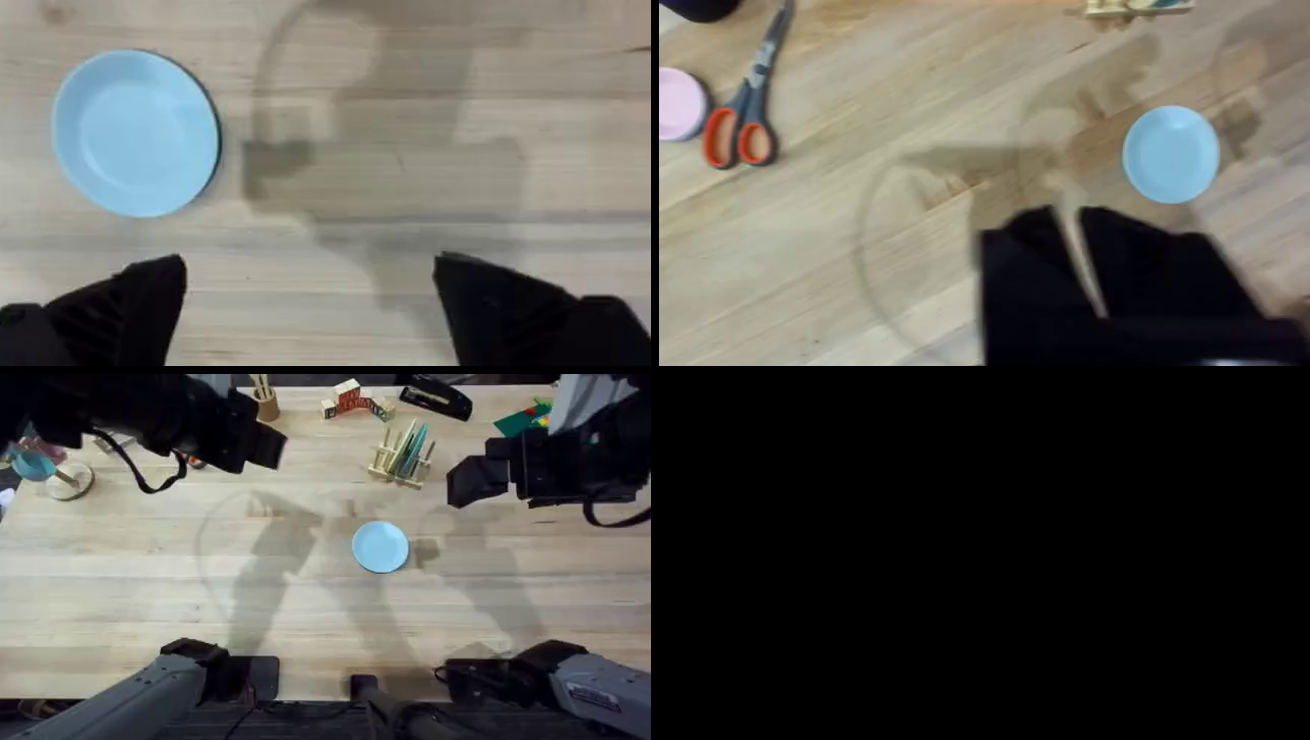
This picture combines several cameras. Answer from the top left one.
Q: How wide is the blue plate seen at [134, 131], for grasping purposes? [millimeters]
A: Approx. 117 millimeters.
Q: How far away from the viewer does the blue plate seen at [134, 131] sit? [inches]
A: Approx. 14.9 inches.
